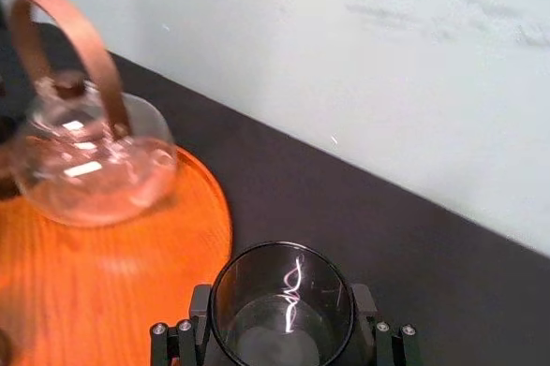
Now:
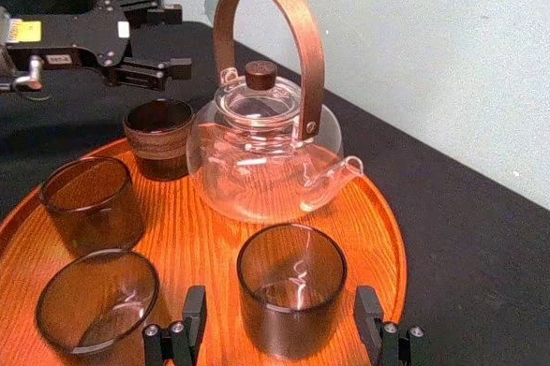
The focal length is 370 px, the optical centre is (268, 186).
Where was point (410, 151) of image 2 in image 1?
[251, 133]
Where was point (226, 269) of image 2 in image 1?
[69, 275]
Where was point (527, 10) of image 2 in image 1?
[309, 2]
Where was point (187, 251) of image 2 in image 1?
[29, 266]
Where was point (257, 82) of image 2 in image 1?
[67, 92]
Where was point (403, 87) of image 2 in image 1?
[237, 75]
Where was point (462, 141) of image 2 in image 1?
[292, 118]
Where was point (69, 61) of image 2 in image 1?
out of view
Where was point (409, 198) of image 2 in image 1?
[247, 177]
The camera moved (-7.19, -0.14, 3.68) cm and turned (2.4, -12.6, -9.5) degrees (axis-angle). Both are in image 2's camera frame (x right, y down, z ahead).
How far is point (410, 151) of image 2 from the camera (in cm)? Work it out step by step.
Same point in image 1: (251, 133)
Lens distortion: small
Corrected for the turn = (251, 133) rotated by (-2.4, 12.6, 9.5) degrees = (340, 153)
Shift in x = 340 - 410 = -70 px
Pixels from centre = 340 - 268 = 72 px
Depth = (focal length · move right - pixels from centre · move ahead) / shift = (370 · (-7.19) - 72 · 3.68) / (-70) = (-2660.3 - 264.96) / (-70) = -2925.26 / (-70) = 41.8 cm
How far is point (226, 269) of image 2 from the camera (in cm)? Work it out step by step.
Same point in image 1: (69, 275)
Lens distortion: small
Corrected for the turn = (69, 275) rotated by (-2.4, 12.6, 9.5) degrees = (151, 258)
Shift in x = 151 - 226 = -75 px
Pixels from centre = 151 - 268 = -117 px
Depth = (focal length · move right - pixels from centre · move ahead) / shift = (370 · (-7.19) - (-117) · 3.68) / (-75) = (-2660.3 - (-430.56)) / (-75) = -2229.74 / (-75) = 29.7 cm
